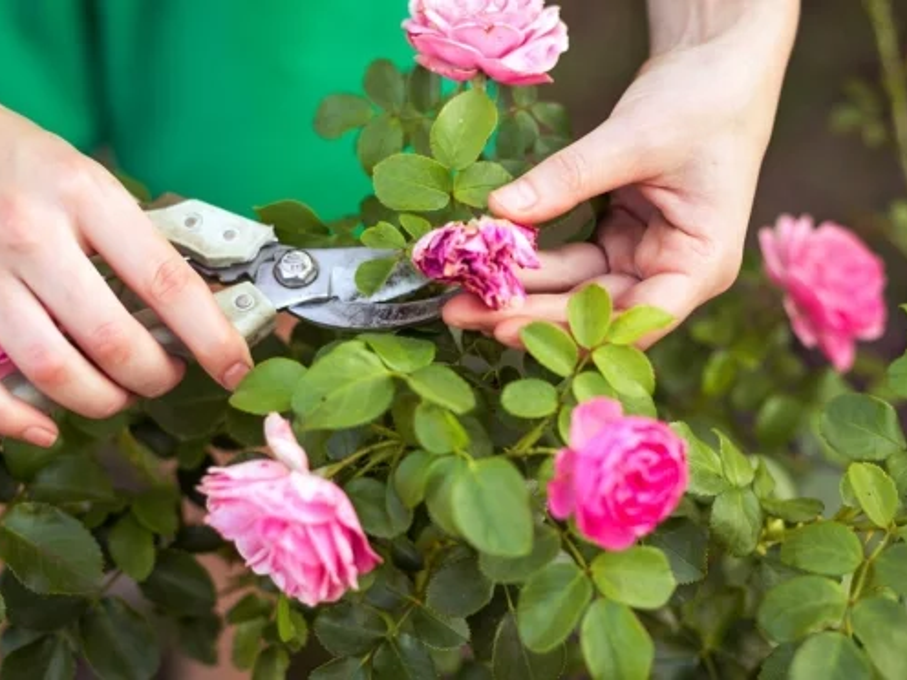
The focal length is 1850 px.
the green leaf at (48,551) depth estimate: 27.3 inches
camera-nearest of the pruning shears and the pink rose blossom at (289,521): The pink rose blossom
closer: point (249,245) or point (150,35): Point (249,245)
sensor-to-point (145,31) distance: 35.9 inches
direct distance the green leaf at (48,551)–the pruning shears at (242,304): 4.7 inches
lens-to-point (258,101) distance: 35.5 inches
